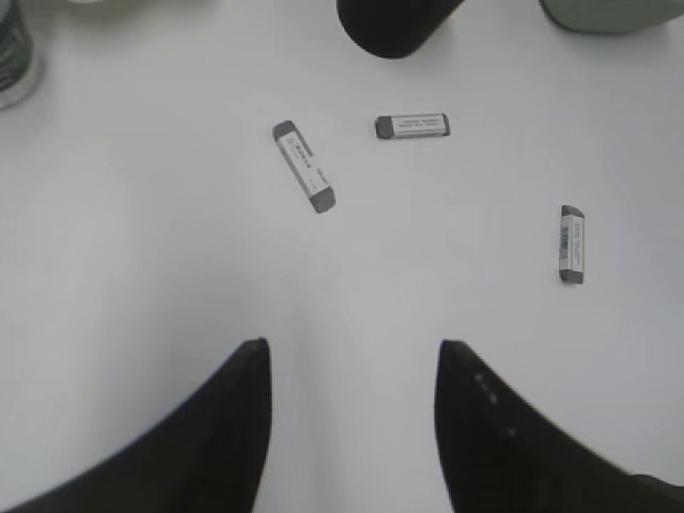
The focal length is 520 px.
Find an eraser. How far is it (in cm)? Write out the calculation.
Position in the image: (295, 150)
Edge pixels: (281, 124), (329, 209)
Size in pixels = √((329 - 281)² + (209 - 124)²) = 98 px
Actual size ≈ 6.5 cm
Depth = focal length × actual size / size in pixels = 520 × 6.5 / 98 = 34.5 cm
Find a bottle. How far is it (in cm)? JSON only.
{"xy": [588, 18], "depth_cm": 45.0}
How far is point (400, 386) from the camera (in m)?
0.352
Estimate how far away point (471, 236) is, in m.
0.396
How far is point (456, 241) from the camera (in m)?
0.390
